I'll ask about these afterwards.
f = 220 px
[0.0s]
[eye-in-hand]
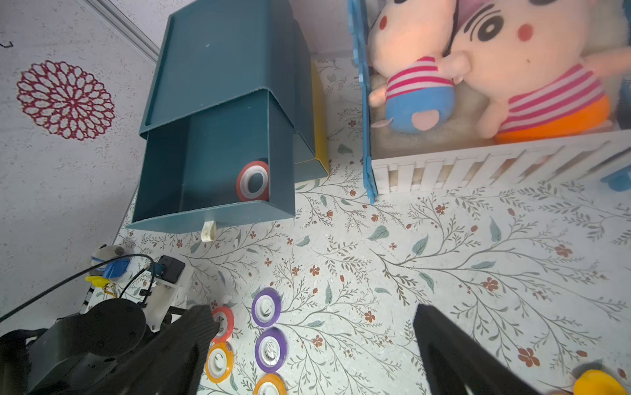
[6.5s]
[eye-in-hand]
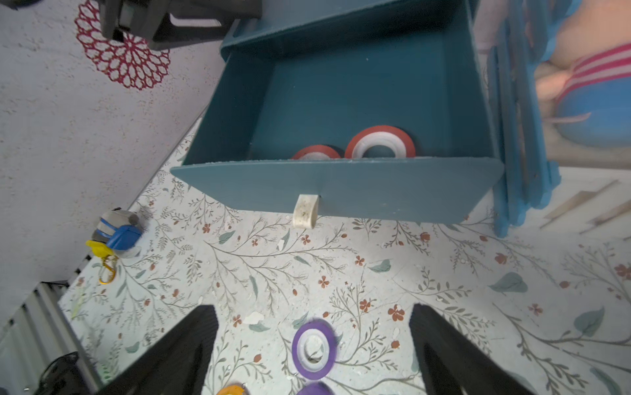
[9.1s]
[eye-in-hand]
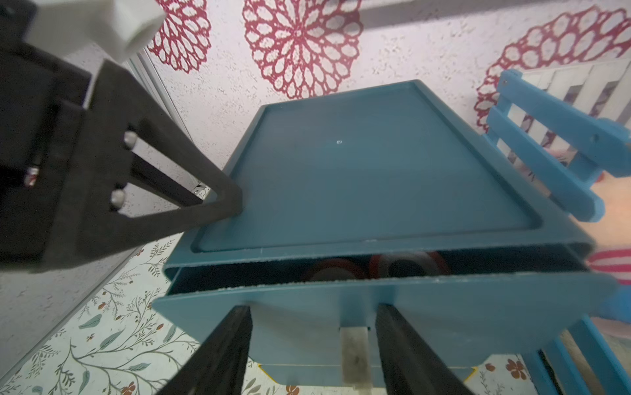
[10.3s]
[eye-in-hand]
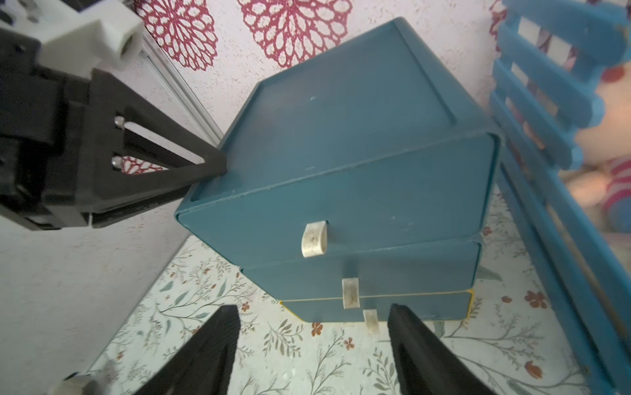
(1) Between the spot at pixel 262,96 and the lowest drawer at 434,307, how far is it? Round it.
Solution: approx. 27 cm
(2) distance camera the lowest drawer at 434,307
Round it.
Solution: approx. 21 cm
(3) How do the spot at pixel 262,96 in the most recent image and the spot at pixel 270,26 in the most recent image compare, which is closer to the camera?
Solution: the spot at pixel 262,96 in the most recent image
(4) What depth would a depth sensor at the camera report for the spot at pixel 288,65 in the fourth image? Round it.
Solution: approx. 45 cm
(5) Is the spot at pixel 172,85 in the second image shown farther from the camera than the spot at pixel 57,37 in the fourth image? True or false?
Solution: true
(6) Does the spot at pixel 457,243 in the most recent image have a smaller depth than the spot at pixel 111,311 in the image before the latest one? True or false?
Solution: true
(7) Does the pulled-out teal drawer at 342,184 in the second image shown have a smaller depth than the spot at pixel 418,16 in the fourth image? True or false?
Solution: true
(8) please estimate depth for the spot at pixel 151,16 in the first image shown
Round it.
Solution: approx. 57 cm
